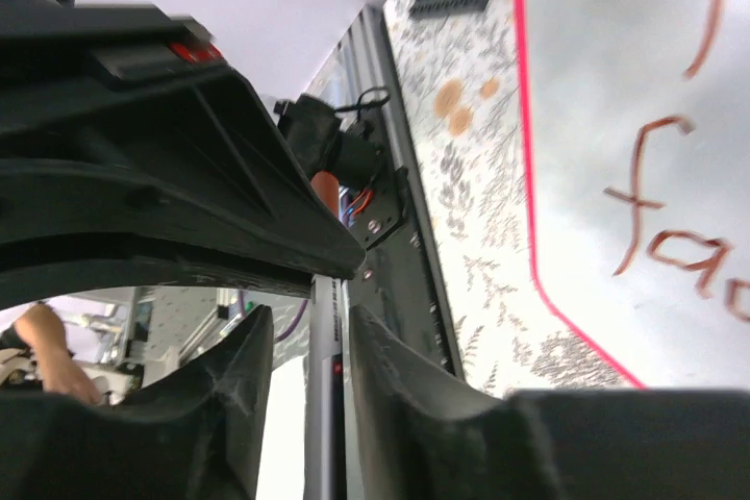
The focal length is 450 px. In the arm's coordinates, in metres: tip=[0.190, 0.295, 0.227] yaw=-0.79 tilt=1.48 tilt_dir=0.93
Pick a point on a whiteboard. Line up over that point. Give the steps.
Whiteboard: pixel (631, 117)
Where the gripper would land: (310, 310)
Offset right in the image ≈ 0.079 m
Offset up in the image ≈ 0.067 m
Image right, in the arm's axes = (cos(yaw), sin(yaw)) = (cos(-0.79), sin(-0.79)) = (0.704, -0.710)
Image up, in the arm's axes = (-sin(yaw), cos(yaw)) = (0.710, 0.704)
Move = offset right × image right + offset up × image up = 0.079 × (0.704, -0.710) + 0.067 × (0.710, 0.704) = (0.103, -0.009) m
New position = tip + move = (0.190, 0.295) + (0.103, -0.009) = (0.293, 0.286) m
Length of the move = √(0.103² + (-0.009)²) = 0.103 m
Lined up before the move (within 0.02 m)? 0.103 ≥ 0.02, so no
